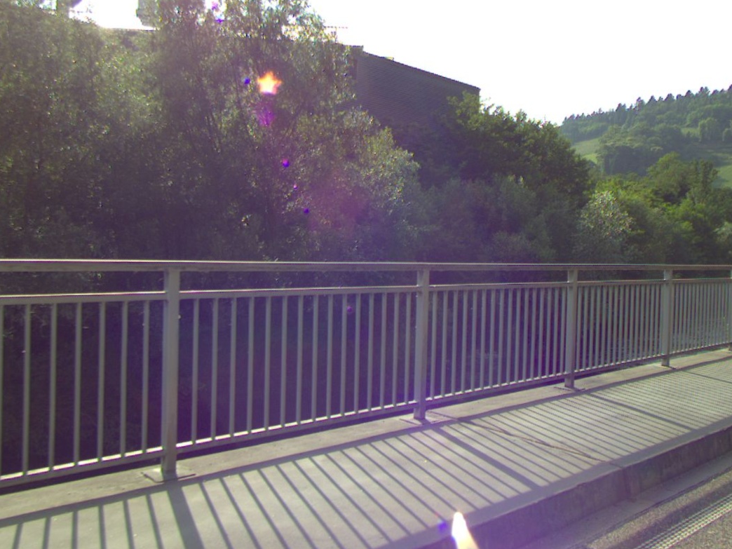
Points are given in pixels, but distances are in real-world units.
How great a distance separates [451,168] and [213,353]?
2455cm

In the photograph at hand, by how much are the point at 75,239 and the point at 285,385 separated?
1223cm

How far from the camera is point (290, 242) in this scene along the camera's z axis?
81.5 feet

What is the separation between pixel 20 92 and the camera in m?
14.8

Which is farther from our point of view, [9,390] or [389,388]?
[389,388]

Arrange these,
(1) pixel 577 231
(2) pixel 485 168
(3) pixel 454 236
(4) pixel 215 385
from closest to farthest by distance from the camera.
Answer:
1. (4) pixel 215 385
2. (3) pixel 454 236
3. (1) pixel 577 231
4. (2) pixel 485 168

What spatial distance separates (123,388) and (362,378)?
12.8 meters

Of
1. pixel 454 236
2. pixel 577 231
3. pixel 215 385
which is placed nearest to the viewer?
pixel 215 385

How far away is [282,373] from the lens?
26.8 m

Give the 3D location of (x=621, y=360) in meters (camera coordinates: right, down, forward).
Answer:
(2.76, 0.89, 7.74)

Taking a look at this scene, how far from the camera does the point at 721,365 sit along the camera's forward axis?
8580 mm

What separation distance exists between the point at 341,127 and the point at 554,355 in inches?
772

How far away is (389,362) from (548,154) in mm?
28256

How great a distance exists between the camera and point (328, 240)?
24.8m

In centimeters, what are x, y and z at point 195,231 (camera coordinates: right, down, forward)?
(-562, -135, 2264)

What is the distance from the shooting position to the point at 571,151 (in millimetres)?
53929

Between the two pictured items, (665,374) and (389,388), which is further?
(389,388)

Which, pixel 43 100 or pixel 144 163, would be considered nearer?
pixel 43 100

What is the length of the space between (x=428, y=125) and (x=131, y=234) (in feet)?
122

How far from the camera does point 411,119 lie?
176 feet

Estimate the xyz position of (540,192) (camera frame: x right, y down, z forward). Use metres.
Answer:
(11.19, -5.08, 45.45)

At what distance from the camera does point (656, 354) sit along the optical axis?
8.36m

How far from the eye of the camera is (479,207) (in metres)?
39.4
